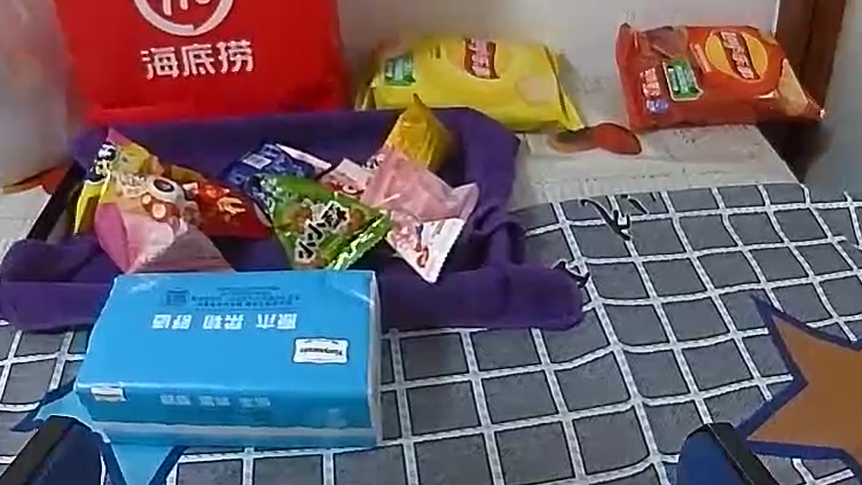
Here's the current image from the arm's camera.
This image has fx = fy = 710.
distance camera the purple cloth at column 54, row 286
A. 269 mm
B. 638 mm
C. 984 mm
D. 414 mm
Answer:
D. 414 mm
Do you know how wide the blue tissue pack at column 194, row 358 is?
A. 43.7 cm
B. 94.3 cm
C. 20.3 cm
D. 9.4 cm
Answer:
D. 9.4 cm
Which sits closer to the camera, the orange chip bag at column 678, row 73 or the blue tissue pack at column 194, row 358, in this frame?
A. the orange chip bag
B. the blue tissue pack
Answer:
B. the blue tissue pack
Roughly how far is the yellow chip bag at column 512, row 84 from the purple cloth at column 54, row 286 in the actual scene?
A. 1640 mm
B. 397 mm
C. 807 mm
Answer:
B. 397 mm
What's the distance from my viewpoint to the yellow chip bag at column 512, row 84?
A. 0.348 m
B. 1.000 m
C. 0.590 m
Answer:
C. 0.590 m
